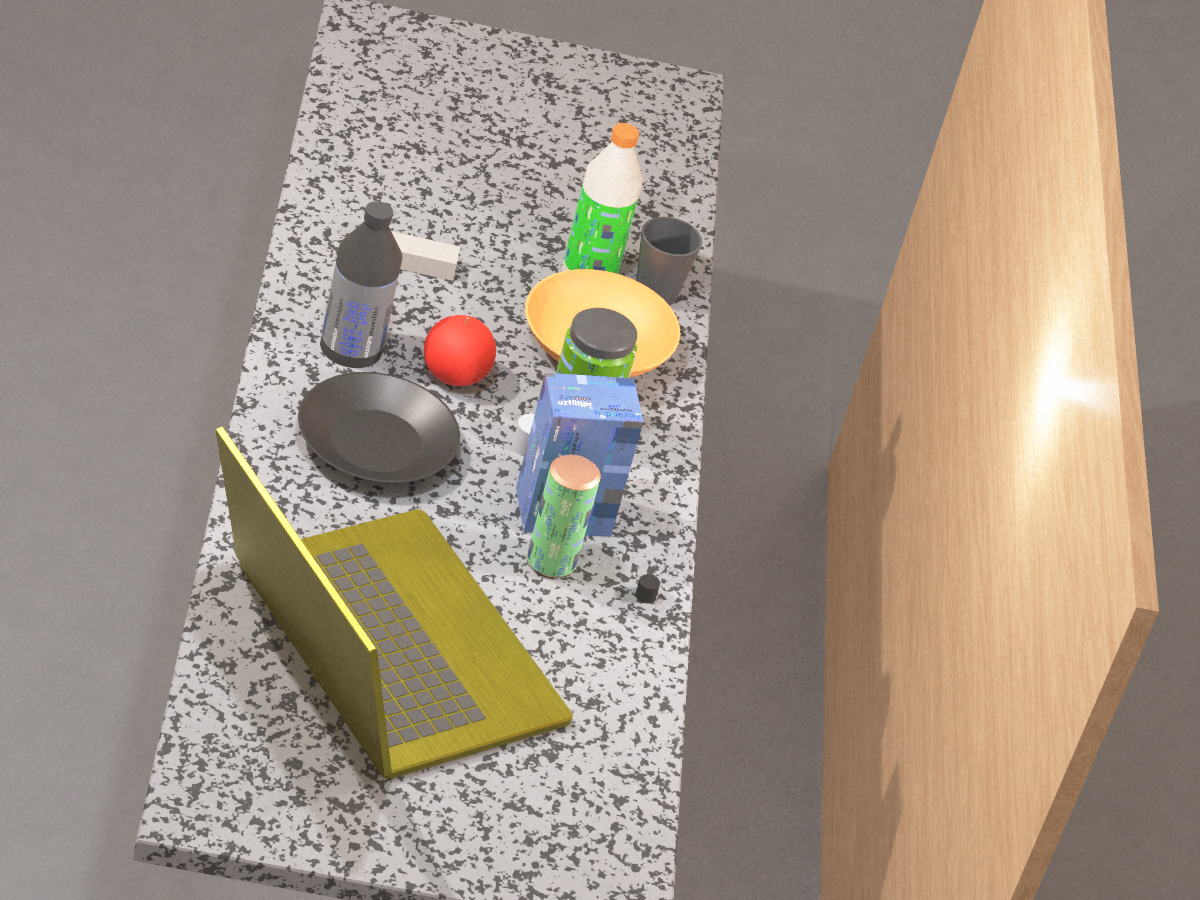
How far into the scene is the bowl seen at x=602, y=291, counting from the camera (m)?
About 3.9 m
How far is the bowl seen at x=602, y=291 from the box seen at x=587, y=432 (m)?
About 0.4 m
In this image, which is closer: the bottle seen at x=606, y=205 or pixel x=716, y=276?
The bottle seen at x=606, y=205
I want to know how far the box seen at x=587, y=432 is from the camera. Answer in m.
About 3.6 m
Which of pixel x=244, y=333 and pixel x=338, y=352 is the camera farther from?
Pixel x=244, y=333
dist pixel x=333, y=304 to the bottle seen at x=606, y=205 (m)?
About 0.4 m
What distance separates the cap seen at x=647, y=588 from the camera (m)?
About 3.6 m
